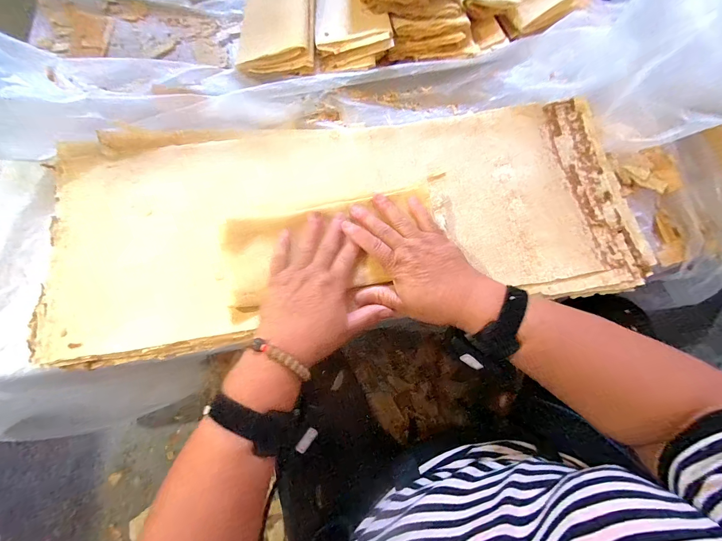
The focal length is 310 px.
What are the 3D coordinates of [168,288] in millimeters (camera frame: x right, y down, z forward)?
(-219, 20, 356)

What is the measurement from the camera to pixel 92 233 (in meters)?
0.384

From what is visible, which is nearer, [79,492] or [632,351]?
[632,351]

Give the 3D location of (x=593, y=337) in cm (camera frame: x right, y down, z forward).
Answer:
(21.7, 6.2, 29.3)

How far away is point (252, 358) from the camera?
0.943 feet

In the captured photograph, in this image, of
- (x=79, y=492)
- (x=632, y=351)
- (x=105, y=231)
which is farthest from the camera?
(x=79, y=492)

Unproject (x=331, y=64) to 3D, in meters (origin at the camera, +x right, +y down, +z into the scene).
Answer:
(-0.044, -0.301, 0.458)

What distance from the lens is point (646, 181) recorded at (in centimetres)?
43.5

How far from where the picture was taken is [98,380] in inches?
21.10

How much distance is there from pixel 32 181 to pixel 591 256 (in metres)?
0.725

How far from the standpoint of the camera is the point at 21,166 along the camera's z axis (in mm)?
415

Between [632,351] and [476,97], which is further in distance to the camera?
[476,97]

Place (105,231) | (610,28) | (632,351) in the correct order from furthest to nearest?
1. (610,28)
2. (105,231)
3. (632,351)

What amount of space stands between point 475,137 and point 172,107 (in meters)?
0.420

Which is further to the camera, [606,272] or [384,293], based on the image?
[606,272]

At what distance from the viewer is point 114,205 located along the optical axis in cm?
39.5

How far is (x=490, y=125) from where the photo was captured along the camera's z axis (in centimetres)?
45.5

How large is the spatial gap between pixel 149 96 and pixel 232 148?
0.429 feet

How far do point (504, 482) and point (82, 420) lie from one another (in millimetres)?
699

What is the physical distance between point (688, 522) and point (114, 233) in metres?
0.571

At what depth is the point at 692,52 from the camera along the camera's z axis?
372mm

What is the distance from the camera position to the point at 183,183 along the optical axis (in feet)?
1.333

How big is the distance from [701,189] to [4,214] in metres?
0.906
